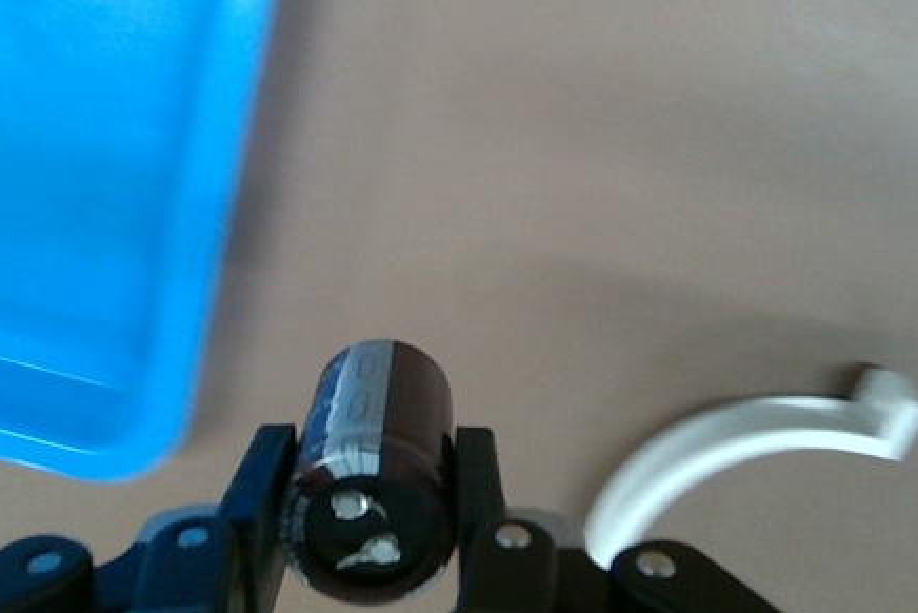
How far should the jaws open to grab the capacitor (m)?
0.026 m
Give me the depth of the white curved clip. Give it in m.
0.298 m
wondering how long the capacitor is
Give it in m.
0.049 m
